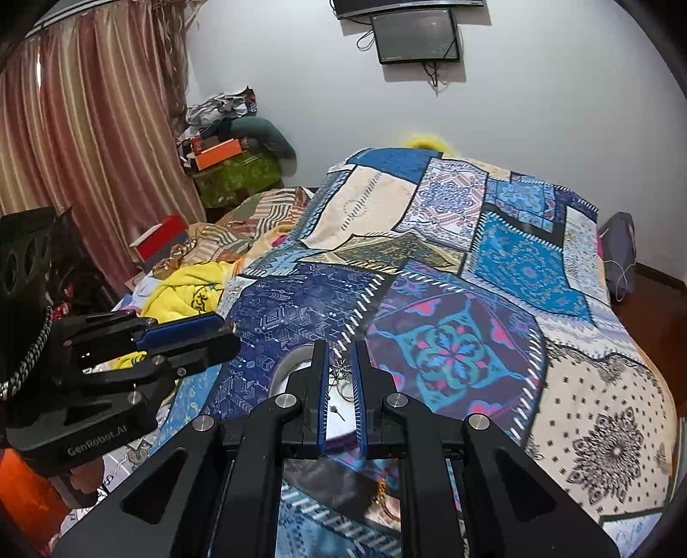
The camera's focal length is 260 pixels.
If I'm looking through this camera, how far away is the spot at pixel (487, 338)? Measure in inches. 9
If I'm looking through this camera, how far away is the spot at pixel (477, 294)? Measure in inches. 11
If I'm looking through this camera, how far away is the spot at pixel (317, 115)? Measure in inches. 54
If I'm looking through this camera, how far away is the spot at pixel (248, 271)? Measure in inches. 18
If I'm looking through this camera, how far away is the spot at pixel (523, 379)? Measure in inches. 8
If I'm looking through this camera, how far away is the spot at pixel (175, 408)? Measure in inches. 11
